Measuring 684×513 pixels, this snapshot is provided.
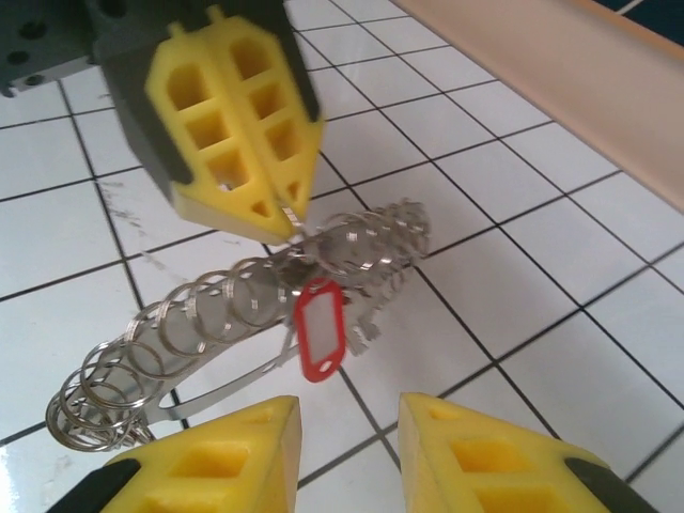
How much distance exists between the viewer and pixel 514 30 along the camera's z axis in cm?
56.2

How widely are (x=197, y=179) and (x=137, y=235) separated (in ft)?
0.814

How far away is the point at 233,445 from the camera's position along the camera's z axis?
70 mm

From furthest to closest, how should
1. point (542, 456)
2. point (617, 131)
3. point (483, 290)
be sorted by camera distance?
1. point (617, 131)
2. point (483, 290)
3. point (542, 456)

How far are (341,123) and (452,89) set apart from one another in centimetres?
17.4

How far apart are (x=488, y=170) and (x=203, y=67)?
38.1cm

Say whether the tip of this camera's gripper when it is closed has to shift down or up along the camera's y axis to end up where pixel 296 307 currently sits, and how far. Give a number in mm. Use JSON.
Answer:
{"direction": "up", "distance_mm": 19}

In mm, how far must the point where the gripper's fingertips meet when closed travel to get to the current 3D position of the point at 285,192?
68

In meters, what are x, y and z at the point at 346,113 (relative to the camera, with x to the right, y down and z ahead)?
(0.006, -0.164, 0.470)

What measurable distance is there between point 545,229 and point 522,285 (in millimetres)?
80

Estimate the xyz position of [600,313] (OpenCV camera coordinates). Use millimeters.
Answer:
(209, 43, 339)

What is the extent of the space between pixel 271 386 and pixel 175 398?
59 millimetres

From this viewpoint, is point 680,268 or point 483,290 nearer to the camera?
point 483,290

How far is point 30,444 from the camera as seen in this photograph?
0.233 metres

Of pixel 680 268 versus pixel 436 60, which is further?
pixel 436 60

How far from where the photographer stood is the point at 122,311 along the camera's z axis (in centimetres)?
28.9

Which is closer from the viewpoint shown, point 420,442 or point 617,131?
point 420,442

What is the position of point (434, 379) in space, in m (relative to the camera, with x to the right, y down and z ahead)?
(0.063, 0.081, 0.287)

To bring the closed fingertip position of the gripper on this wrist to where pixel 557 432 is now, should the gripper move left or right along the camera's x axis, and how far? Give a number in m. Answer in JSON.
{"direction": "right", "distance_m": 0.139}

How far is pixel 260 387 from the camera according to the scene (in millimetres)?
269

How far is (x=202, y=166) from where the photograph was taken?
0.114 metres

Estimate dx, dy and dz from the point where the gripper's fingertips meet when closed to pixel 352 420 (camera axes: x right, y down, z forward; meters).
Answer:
(0.004, 0.065, 0.170)

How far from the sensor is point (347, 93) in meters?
0.497

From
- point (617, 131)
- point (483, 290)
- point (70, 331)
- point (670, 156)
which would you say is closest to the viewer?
point (70, 331)

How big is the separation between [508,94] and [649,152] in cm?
17.5

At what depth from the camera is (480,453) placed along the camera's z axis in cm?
7.1

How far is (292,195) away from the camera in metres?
0.132
